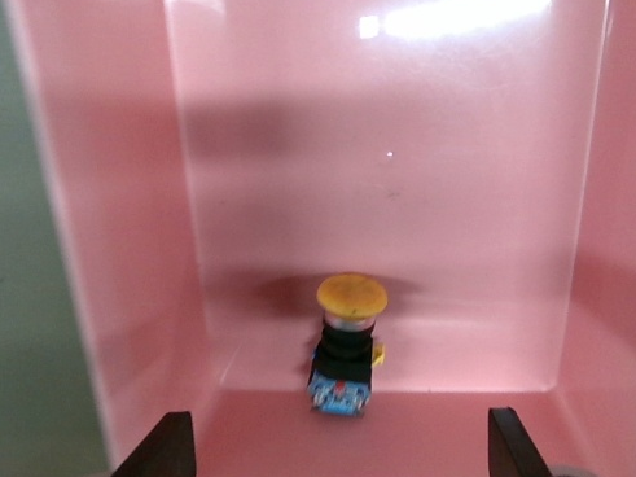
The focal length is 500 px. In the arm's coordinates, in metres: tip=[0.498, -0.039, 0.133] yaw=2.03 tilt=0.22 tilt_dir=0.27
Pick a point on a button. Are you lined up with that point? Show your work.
Button: at (345, 349)
Where the gripper would land: (362, 263)
Error right in the picture ≈ -0.009 m
Error up in the picture ≈ -0.041 m
Picture right, in the arm's axes = (cos(yaw), sin(yaw)) = (cos(2.03), sin(2.03)) = (-0.443, 0.896)
Picture up, in the arm's axes = (-sin(yaw), cos(yaw)) = (-0.896, -0.443)
Move = error right × picture right + error up × picture up = -0.009 × (-0.443, 0.896) + (-0.041) × (-0.896, -0.443) = (0.041, 0.010) m
Target = tip + move = (0.498, -0.039) + (0.041, 0.010) = (0.539, -0.029) m
Length of the move = √(0.041² + 0.010²) = 0.042 m
Lined up (within 0.02 m)? 0.042 ≥ 0.02, so no
